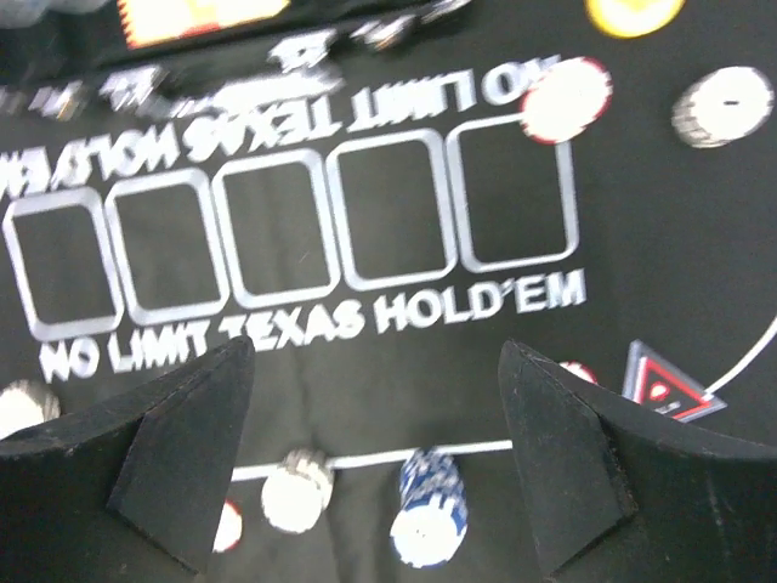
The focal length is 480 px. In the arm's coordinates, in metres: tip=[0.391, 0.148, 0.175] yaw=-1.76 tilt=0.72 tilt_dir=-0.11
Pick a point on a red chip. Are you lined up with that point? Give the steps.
Red chip: at (571, 96)
Going straight down, the gripper lands at: (400, 279)
Gap right in the picture ≈ 0.103 m
Gap up in the picture ≈ 0.114 m
Picture right, in the arm's axes = (cos(yaw), sin(yaw)) = (cos(-1.76), sin(-1.76)) = (-0.188, -0.982)
Picture up, in the arm's axes = (-sin(yaw), cos(yaw)) = (0.982, -0.188)
Move = gap right * picture right + gap up * picture up = 0.103 * (-0.188, -0.982) + 0.114 * (0.982, -0.188) = (0.093, -0.123) m
New position = tip + move = (0.391, 0.148) + (0.093, -0.123) = (0.484, 0.025) m
Length of the move = sqrt(0.093^2 + (-0.123)^2) = 0.154 m
Lined up (within 0.02 m)? 0.154 >= 0.02, so no
